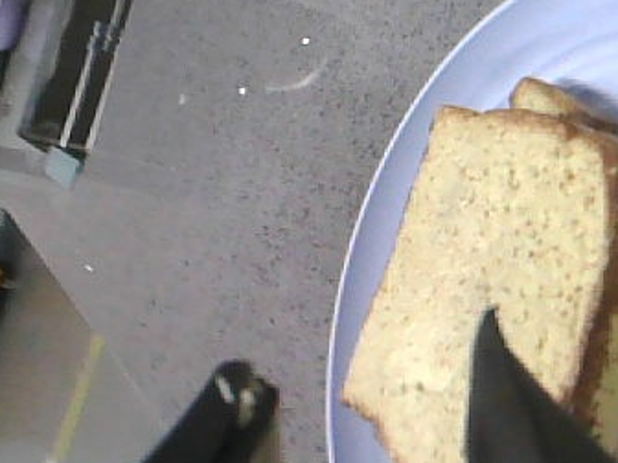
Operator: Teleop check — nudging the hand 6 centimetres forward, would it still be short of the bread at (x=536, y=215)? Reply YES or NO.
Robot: YES
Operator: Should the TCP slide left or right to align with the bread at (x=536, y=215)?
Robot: Right
